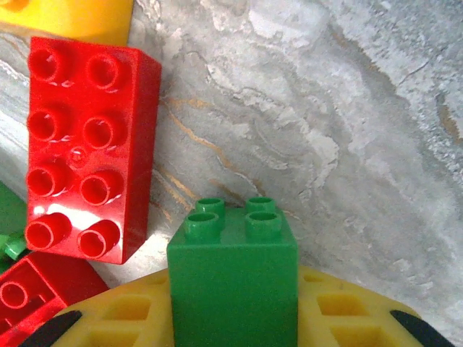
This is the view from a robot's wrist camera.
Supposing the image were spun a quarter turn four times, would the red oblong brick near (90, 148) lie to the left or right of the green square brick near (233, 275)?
left
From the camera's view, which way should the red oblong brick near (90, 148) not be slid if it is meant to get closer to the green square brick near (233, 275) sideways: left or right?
left
